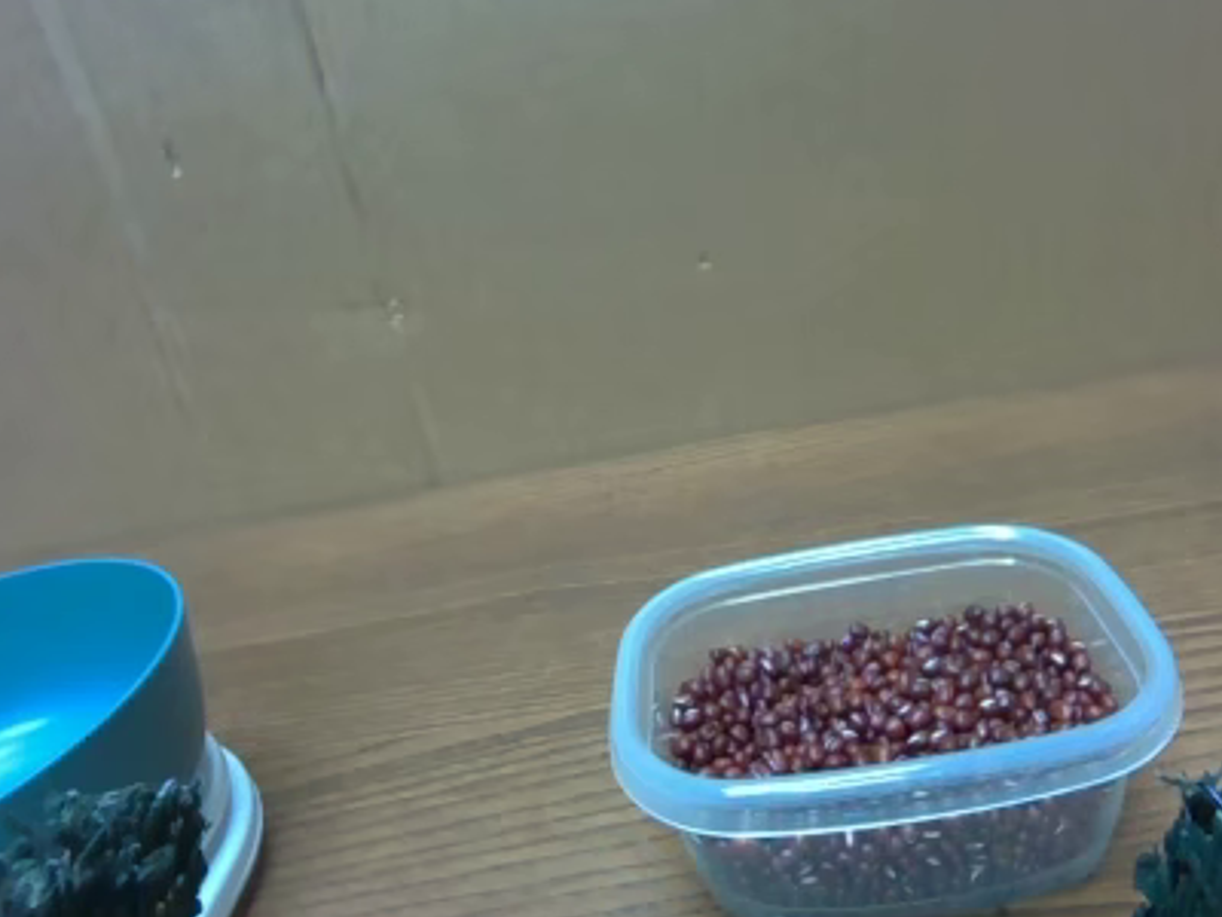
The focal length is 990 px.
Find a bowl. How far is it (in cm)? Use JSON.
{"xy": [936, 835], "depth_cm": 26.3}
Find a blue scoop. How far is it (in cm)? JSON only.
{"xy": [7, 695], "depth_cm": 38.2}
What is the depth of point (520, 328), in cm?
61.6
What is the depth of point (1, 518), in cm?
66.4
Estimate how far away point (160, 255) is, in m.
0.593
